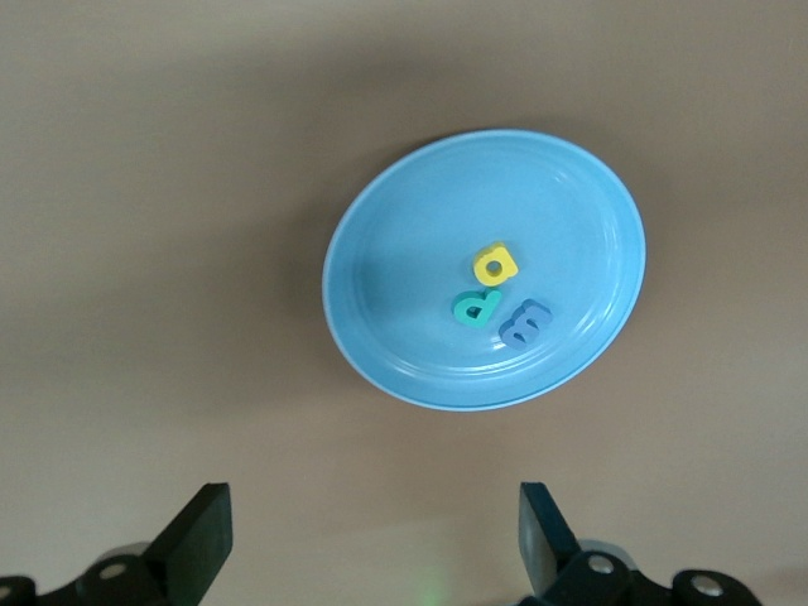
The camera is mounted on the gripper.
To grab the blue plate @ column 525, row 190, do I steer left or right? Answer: In the photo, the blue plate @ column 525, row 190 is found to the right of the gripper.
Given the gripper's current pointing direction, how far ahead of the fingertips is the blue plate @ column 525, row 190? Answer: Looking down the gripper's axis, the fingertips are behind the blue plate @ column 525, row 190 by 12.9 centimetres.
